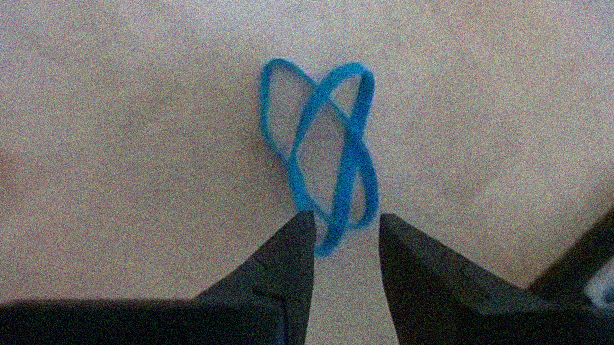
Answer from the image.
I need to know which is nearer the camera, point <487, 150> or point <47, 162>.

point <47, 162>

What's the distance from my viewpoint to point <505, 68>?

0.156 m

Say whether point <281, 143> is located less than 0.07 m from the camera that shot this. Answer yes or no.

no

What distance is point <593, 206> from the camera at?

0.185 m

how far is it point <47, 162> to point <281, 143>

0.086 m

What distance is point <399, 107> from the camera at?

0.152 m

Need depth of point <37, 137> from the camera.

0.131 m

